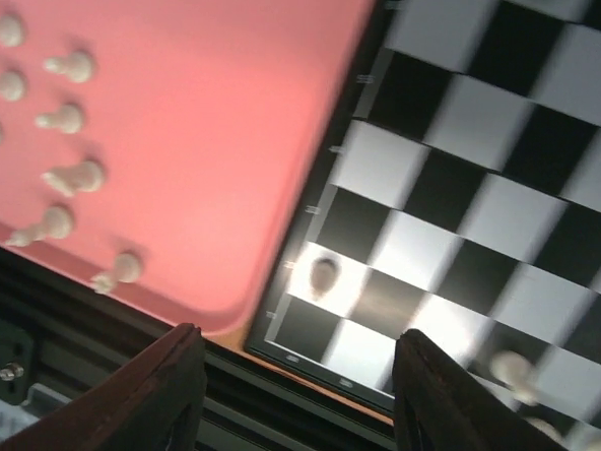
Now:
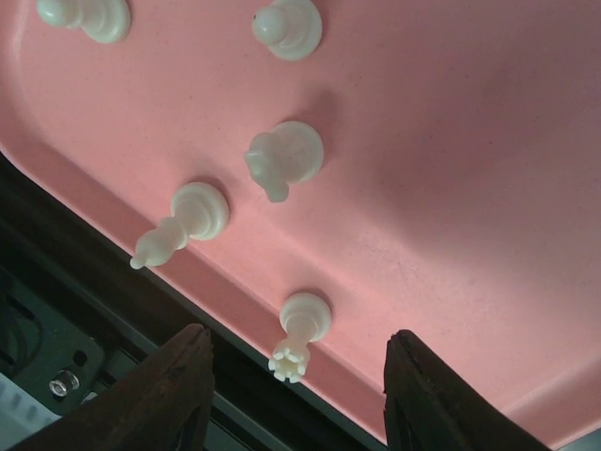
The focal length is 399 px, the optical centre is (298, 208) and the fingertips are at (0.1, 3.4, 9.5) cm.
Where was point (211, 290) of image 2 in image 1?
[71, 267]
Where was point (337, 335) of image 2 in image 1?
[150, 276]
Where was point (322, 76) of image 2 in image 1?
[90, 137]
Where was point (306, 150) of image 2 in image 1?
[87, 171]
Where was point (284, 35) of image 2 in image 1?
[57, 122]
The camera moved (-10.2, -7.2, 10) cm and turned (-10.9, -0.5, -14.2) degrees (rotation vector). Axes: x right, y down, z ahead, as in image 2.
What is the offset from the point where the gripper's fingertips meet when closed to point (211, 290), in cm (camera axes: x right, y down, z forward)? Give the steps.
In image 1: (71, 267)
Lens distortion: small
Without the rotation = (71, 267) rotated by (10.9, 0.5, 14.2) degrees = (77, 134)
Disparity in y = 134 - 290 = -156 px
Pixels from centre = 134 - 208 = -74 px
Depth = (focal length * move down - pixels from centre * move ahead) / disparity = (399 * (-7.2) - (-74) * 10) / (-156) = (-2872.8 - (-740)) / (-156) = -2132.8 / (-156) = 13.7 cm
Right of the camera = (x - centre x) * depth / focal length = (211 - 298) * 13.7 / 399 = -3.0 cm
Down from the camera = (y - centre y) * depth / focal length = (290 - 208) * 13.7 / 399 = 2.8 cm
Offset = (right, down, depth) - fingertips = (-3.0, 2.8, 13.7) - (0.1, 3.4, 9.5) = (-3.1, -0.6, 4.2) cm
Would the fingertips close on that exact spot? no
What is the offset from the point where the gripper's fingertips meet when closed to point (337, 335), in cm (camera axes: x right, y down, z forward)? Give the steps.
In image 1: (150, 276)
Lens distortion: small
Without the rotation = (150, 276) rotated by (10.9, 0.5, 14.2) degrees = (152, 163)
Disparity in x = 152 - 337 = -185 px
Pixels from centre = 152 - 298 = -146 px
Depth = (focal length * move right - pixels from centre * move ahead) / disparity = (399 * (-10.2) - (-146) * 10) / (-185) = (-4069.8 - (-1460)) / (-185) = -2609.8 / (-185) = 14.1 cm
Right of the camera = (x - centre x) * depth / focal length = (337 - 298) * 14.1 / 399 = 1.4 cm
Down from the camera = (y - centre y) * depth / focal length = (335 - 208) * 14.1 / 399 = 4.5 cm
Offset = (right, down, depth) - fingertips = (1.4, 4.5, 14.1) - (0.1, 3.4, 9.5) = (1.3, 1.1, 4.6) cm
Would the fingertips close on that exact spot? no
